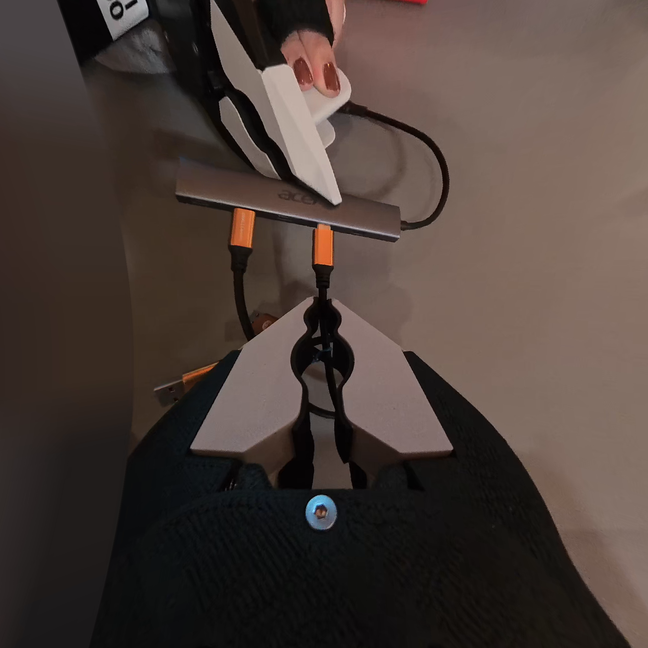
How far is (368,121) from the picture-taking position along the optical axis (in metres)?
0.225

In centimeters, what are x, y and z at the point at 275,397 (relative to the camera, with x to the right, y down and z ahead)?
(-1.4, 2.1, 7.8)

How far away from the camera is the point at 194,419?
0.072m

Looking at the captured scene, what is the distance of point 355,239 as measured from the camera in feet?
0.679

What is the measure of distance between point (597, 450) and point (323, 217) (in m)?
0.232

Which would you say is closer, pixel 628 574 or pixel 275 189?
pixel 275 189

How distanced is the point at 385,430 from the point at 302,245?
165 mm

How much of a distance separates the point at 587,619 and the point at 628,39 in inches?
16.61

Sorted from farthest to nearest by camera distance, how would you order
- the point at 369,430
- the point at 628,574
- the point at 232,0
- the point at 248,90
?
the point at 628,574 → the point at 248,90 → the point at 232,0 → the point at 369,430

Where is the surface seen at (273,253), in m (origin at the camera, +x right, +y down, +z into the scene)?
(-0.038, -0.053, 0.205)

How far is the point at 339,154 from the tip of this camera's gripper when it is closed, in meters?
0.141

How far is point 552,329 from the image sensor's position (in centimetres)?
19.4

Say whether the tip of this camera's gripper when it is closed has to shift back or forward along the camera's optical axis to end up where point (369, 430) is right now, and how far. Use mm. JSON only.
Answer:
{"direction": "back", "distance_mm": 85}

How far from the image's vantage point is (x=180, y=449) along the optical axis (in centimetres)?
6.5

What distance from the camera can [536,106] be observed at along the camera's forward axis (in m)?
0.227

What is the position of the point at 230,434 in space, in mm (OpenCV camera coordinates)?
(-24, 28, 68)

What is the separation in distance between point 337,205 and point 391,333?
94 millimetres

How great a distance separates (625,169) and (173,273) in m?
0.363

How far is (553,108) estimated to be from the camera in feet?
0.744

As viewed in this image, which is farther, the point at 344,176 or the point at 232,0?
the point at 344,176

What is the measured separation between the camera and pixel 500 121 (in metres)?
0.225

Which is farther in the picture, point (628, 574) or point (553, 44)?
point (553, 44)

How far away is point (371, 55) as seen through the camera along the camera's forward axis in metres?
0.237

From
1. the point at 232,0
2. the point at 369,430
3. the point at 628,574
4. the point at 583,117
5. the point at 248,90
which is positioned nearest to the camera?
the point at 369,430

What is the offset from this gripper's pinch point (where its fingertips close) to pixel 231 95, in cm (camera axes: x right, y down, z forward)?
(-5.3, -11.8, 0.3)

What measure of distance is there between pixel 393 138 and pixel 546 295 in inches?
6.70

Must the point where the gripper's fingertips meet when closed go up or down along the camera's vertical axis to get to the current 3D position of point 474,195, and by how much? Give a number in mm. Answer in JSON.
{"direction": "up", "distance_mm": 87}
